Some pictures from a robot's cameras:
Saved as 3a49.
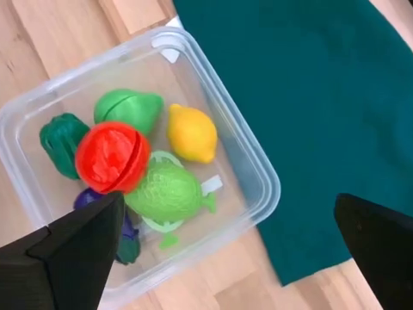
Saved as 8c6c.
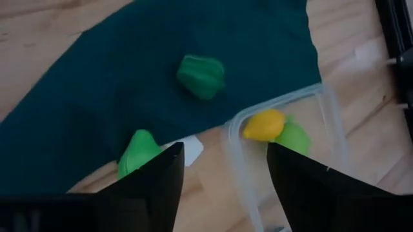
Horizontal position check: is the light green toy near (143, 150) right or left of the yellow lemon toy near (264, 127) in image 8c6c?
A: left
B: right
A
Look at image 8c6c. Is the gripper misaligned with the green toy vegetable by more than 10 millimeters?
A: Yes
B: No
A
